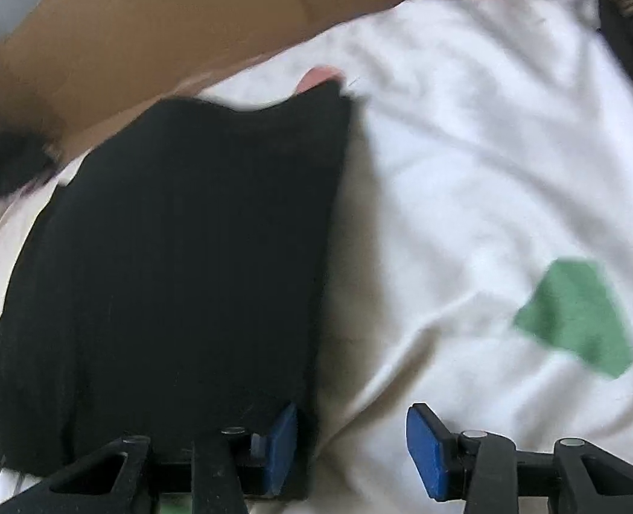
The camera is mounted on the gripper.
Q1. Estimate how far from the lens the spot at pixel x=193, y=250 is. Measure in centimeters. Tell me briefly.
A1. The spot at pixel x=193, y=250 sits about 22.3 cm away.

Q2. How far off is the spot at pixel x=408, y=95 from whoever took this picture, in centimeters? Tell me briefly.
A2. 26.6 cm.

Q3. distance from camera to the spot at pixel x=95, y=2, in centimeters? Tell me briefly.
A3. Close to 43.4 cm.

Q4. Distance, the spot at pixel x=95, y=2 to the spot at pixel x=408, y=95, in centimeters? Tell me briefly.
A4. About 42.5 cm apart.

Q5. Is the spot at pixel x=377, y=172 out past 56 cm from the camera?
A5. Nope.

